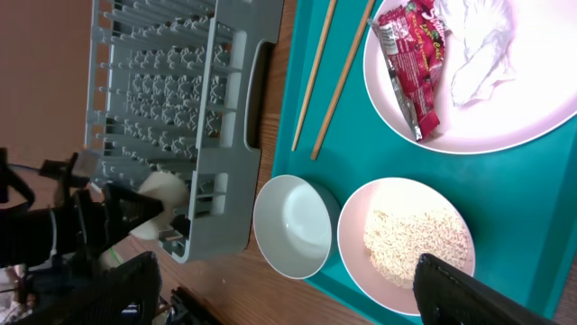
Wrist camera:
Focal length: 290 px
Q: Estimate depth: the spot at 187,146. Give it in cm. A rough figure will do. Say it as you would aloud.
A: Fifty-three centimetres.
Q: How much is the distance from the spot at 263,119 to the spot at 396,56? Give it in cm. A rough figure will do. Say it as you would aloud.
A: Twenty-two centimetres.
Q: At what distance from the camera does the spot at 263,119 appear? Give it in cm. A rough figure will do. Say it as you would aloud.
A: Forty-four centimetres.
